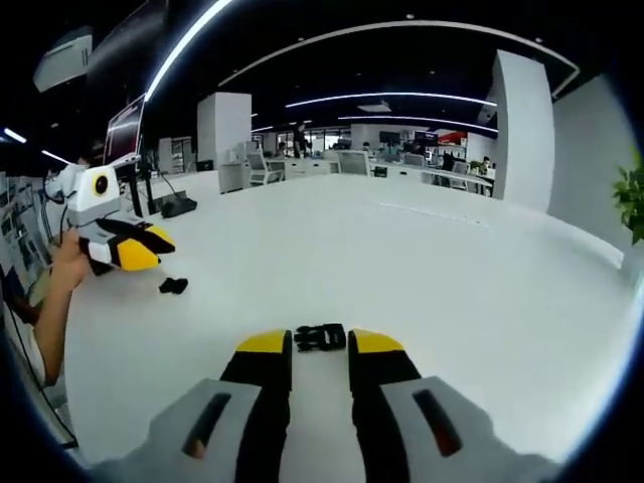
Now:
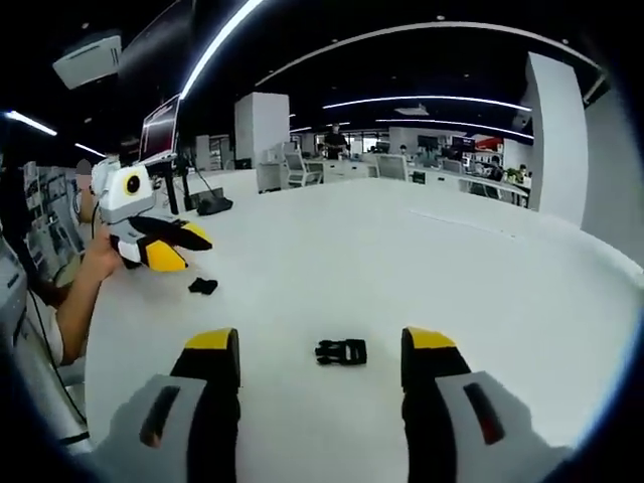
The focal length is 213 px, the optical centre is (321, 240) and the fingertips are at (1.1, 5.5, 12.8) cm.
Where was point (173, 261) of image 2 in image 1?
[146, 258]
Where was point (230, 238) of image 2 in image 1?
[196, 239]
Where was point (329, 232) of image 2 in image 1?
[294, 227]
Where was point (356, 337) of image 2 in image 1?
[332, 322]
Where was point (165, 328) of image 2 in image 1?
[140, 330]
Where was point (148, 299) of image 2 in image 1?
[119, 303]
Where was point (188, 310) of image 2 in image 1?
[161, 310]
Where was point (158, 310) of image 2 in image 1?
[131, 312]
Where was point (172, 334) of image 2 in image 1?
[148, 335]
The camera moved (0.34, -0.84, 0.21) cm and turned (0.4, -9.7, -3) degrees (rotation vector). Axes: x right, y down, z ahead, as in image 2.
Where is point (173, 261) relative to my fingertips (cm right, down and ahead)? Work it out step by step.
Match in image 1: (146, 258)
Lens distortion: too large to triangulate
Depth: about 17.6 cm
Right of the camera: about -14.8 cm
Down from the camera: about 2.1 cm
Offset = (right, down, depth) - fingertips = (-14.8, 2.1, 17.6) - (1.1, 5.5, 12.8) = (-15.9, -3.4, 4.8) cm
Between the fingers? no
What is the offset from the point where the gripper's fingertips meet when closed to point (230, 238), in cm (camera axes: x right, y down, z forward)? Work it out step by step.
Match in image 1: (196, 239)
Lens distortion: too large to triangulate
Depth: about 32.5 cm
Right of the camera: about -14.7 cm
Down from the camera: about -0.3 cm
Offset = (right, down, depth) - fingertips = (-14.7, -0.3, 32.5) - (1.1, 5.5, 12.8) = (-15.8, -5.8, 19.7) cm
Between the fingers? no
